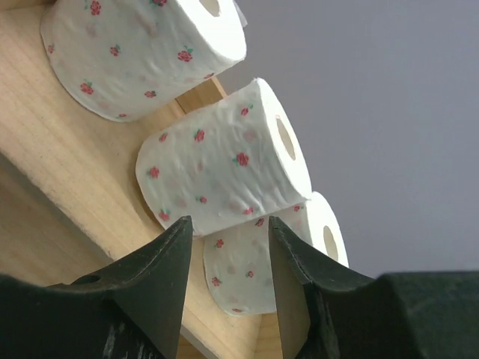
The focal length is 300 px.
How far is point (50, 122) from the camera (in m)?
0.203
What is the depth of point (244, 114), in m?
0.201
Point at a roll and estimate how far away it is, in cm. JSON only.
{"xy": [125, 56], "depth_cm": 19.5}
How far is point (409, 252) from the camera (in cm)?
67.7
